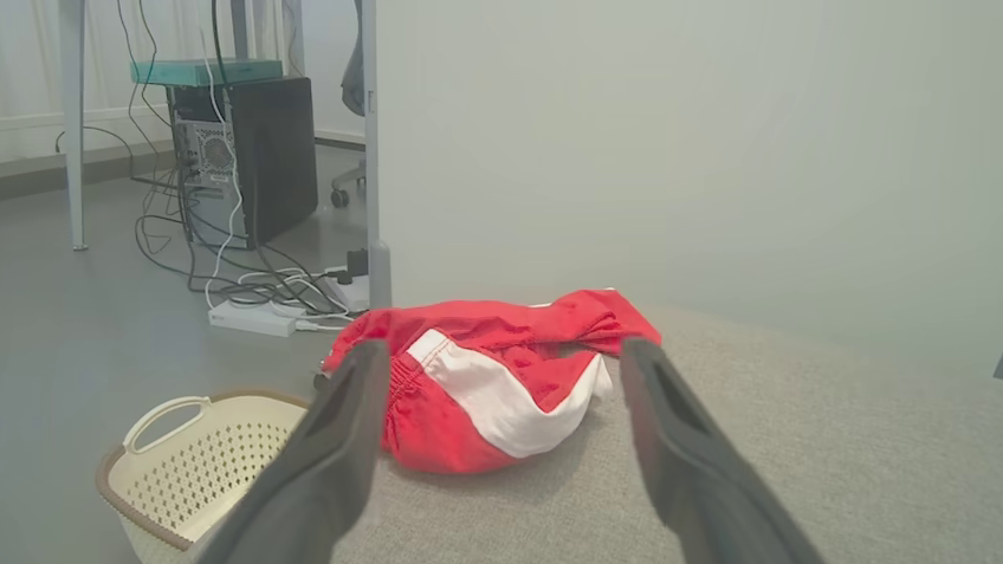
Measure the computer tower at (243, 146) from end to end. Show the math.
Real size ~ 44.4 cm
Endpoints: (238, 83), (251, 247)
Apparent size = sqrt((251 - 238)**2 + (247 - 83)**2) = 165 px
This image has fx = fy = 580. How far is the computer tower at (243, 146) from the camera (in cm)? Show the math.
Distance from the camera = focal length * real size / apparent size = 580 * 44.4 / 165 = 156.1 cm
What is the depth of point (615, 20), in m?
0.783
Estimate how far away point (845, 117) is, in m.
0.712
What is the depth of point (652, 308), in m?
0.561
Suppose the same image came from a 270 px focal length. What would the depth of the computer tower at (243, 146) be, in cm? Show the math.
Distance from the camera = focal length * real size / apparent size = 270 * 44.4 / 165 = 72.7 cm
